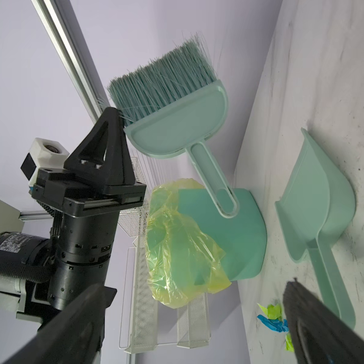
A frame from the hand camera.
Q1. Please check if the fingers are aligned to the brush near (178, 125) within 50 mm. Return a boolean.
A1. True

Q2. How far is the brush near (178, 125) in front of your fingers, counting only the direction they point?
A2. About 6.4 in

